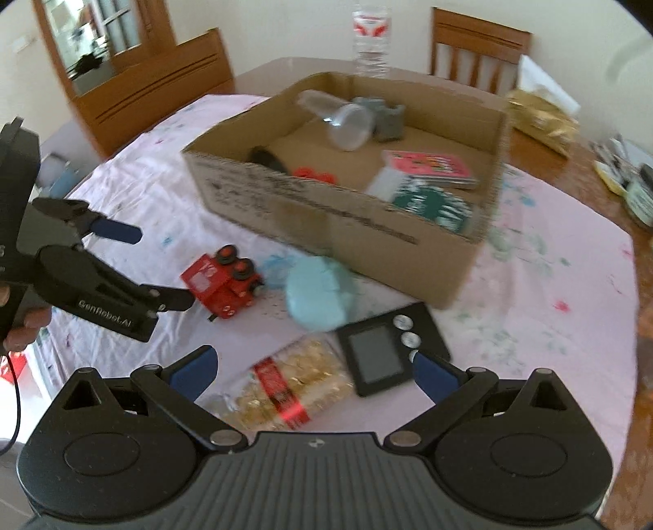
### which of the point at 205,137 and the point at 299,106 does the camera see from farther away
point at 299,106

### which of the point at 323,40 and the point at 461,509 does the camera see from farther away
point at 323,40

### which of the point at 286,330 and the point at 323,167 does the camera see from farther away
point at 323,167

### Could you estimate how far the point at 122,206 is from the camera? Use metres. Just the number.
0.320

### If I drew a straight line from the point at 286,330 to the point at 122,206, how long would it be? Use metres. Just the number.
0.279

